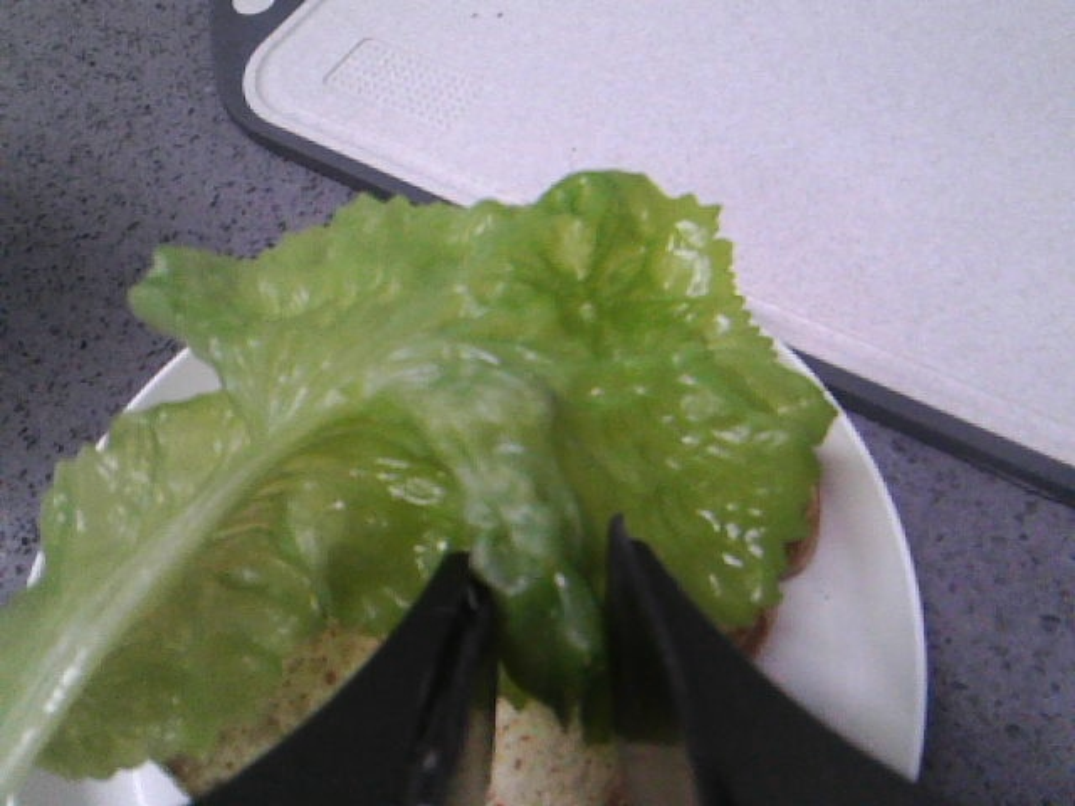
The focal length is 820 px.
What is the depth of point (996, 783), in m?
0.163
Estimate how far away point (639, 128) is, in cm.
24.9
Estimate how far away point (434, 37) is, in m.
0.278
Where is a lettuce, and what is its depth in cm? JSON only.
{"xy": [491, 376], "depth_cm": 11.8}
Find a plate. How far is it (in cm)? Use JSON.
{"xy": [845, 647], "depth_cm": 16.6}
